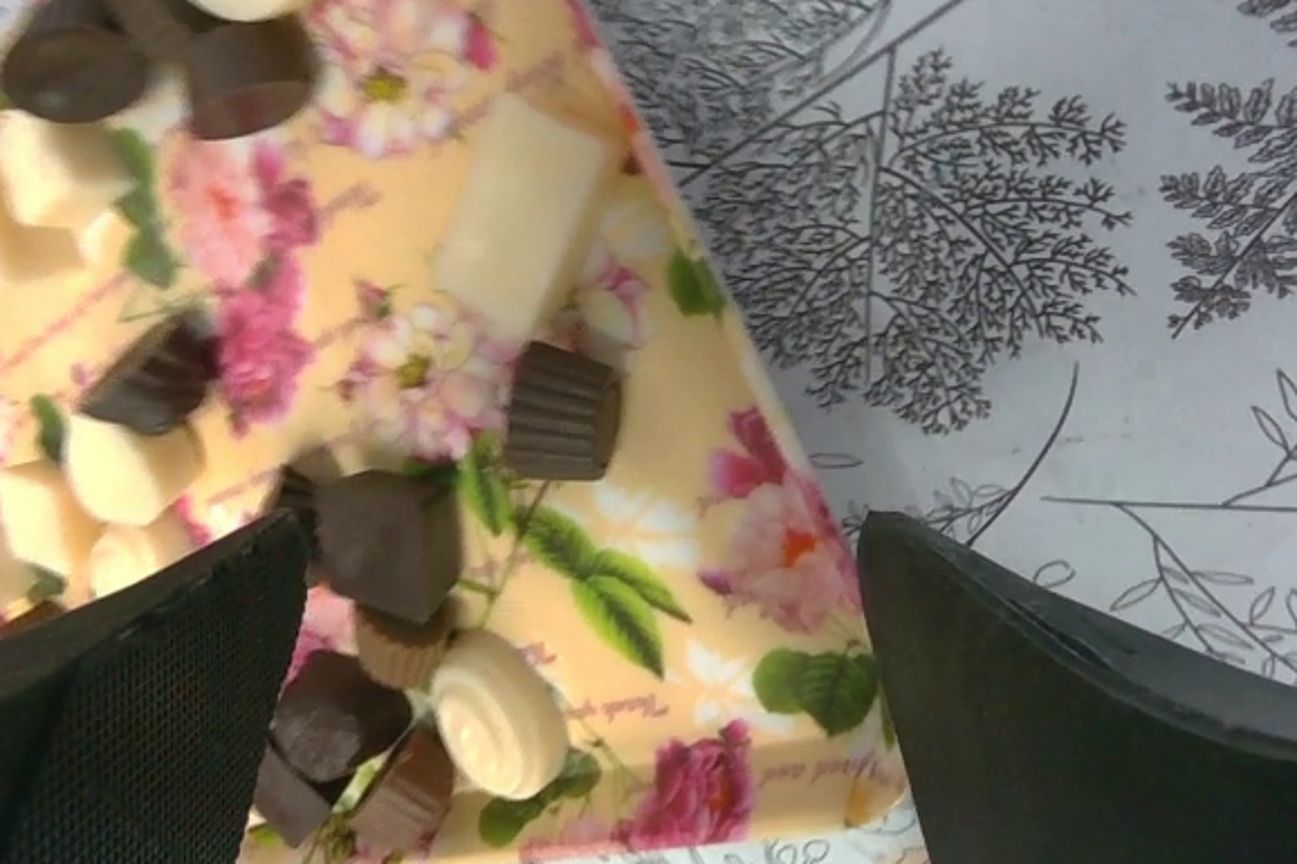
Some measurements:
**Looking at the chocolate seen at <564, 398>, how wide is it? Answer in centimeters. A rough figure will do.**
It measures about 2cm.

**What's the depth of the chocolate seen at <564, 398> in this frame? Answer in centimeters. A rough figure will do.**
That's 17cm.

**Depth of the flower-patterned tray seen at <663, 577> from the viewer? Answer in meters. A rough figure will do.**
Depth: 0.19m.

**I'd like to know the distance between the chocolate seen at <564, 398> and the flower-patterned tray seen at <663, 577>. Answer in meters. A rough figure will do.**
I get 0.04m.

